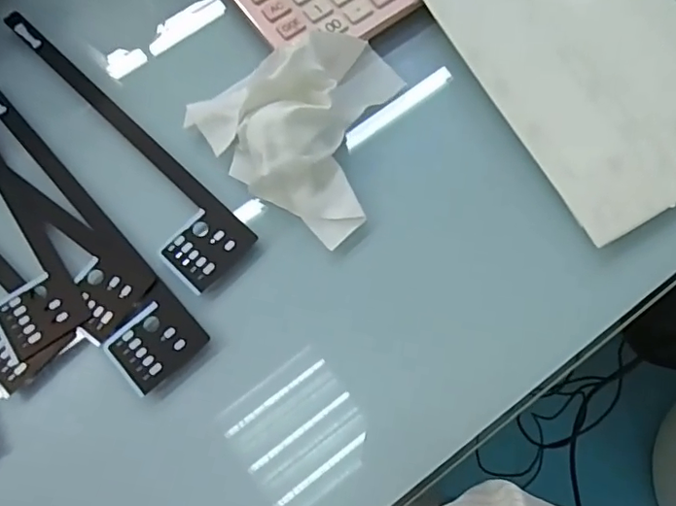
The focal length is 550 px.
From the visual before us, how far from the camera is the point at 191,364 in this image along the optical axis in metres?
0.289

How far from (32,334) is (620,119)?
341mm

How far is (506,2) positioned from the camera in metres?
0.338

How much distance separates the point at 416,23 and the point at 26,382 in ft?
0.970

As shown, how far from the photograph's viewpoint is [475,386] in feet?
1.029

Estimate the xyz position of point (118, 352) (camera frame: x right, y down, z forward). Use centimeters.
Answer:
(-11.3, 5.2, 29.0)

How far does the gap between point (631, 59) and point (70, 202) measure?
13.15 inches

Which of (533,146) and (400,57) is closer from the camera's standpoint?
(533,146)

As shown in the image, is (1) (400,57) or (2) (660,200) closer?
(2) (660,200)

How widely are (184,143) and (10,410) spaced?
16.9 cm

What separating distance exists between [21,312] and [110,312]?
47 mm

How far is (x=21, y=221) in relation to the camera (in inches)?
12.65

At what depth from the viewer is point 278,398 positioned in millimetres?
307

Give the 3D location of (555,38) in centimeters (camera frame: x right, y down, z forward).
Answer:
(13.1, -12.8, 33.1)

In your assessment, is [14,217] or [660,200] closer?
[660,200]

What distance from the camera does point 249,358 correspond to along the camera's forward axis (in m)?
0.299

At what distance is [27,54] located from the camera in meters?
0.362

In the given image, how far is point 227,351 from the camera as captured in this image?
0.295m

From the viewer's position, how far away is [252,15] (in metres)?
0.341

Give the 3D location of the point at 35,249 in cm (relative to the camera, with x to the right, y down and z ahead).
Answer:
(-16.3, -0.1, 31.3)

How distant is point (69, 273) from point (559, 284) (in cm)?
26.8
